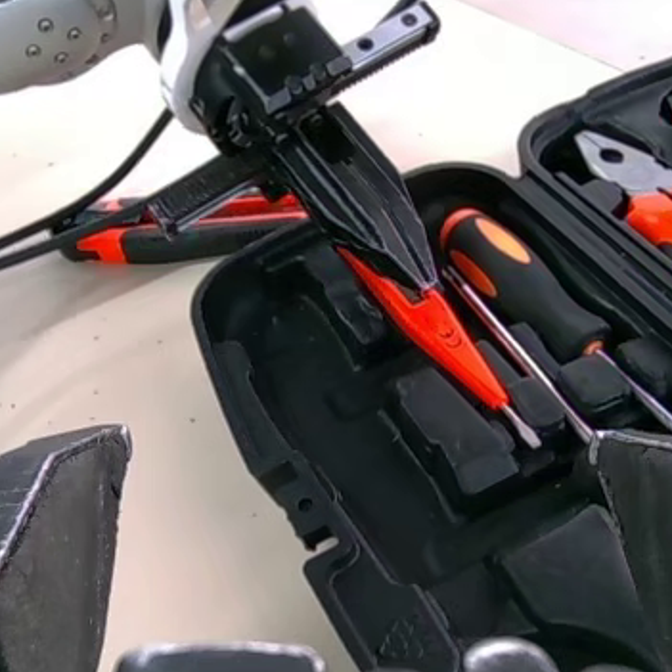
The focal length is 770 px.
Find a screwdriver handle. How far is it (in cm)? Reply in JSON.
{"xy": [489, 255], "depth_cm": 28.0}
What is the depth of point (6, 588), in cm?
6.2
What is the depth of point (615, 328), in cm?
25.8
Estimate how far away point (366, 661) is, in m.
0.20
